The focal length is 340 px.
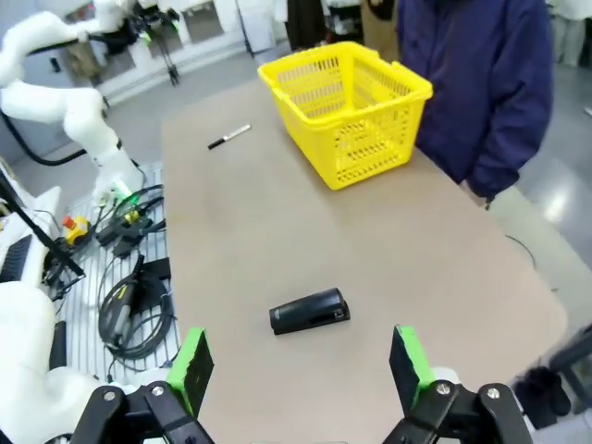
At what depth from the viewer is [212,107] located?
3.537ft

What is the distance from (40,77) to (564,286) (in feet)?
17.467

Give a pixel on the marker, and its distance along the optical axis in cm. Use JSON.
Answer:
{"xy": [228, 136], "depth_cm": 90.8}

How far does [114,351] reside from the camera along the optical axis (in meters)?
0.671

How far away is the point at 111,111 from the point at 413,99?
14.005 feet

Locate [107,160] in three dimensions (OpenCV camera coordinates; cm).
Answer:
(-60.9, -22.3, 95.1)

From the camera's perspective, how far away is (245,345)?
19.65 inches

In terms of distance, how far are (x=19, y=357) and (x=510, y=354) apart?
2.197 feet

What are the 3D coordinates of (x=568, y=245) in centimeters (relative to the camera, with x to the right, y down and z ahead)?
(147.4, 8.7, 139.0)

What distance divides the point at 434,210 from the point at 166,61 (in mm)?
4115

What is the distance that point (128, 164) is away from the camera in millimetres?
1018

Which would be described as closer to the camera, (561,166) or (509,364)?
(509,364)

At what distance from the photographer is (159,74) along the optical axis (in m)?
3.783

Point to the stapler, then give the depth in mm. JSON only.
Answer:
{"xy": [310, 312], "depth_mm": 470}

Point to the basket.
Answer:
(347, 105)

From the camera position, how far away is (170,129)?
3.392 feet

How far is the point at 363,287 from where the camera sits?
528mm

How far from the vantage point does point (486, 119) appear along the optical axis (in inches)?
22.75

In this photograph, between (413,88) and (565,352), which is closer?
(413,88)

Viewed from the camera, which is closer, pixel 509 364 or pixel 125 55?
pixel 509 364
